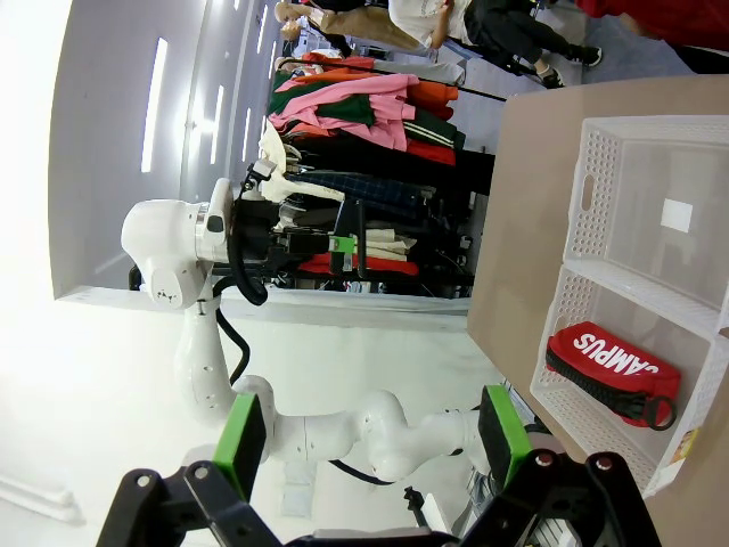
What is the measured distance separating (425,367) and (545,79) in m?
1.56

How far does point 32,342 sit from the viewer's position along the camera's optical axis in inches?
64.22

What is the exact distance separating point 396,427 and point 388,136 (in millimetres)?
1336

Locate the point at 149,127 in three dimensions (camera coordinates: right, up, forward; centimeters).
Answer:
(-170.5, 119.2, 278.9)

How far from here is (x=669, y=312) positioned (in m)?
0.35

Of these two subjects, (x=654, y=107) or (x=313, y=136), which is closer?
(x=654, y=107)

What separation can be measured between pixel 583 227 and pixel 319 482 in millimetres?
1948

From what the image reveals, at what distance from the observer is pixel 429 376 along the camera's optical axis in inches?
83.78

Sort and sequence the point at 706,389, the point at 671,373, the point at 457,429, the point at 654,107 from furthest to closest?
the point at 457,429 > the point at 654,107 > the point at 671,373 > the point at 706,389

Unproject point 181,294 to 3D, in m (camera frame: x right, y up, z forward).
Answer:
(-0.268, -0.023, 0.558)

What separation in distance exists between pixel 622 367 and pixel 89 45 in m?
2.62

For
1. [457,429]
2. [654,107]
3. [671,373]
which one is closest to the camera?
[671,373]

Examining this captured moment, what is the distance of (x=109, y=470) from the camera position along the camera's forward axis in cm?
181.8

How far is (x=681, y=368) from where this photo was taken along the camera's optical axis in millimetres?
388

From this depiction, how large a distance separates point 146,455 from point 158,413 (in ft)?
1.00

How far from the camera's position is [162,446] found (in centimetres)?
183.4

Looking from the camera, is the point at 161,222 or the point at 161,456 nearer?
the point at 161,222

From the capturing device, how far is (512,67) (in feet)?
6.53

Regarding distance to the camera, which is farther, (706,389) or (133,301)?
(133,301)

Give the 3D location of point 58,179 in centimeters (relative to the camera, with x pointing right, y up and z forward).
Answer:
(-156.3, 50.3, 164.0)

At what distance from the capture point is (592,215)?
53.4 cm

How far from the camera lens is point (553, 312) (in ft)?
1.88

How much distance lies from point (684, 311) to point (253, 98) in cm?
674.1
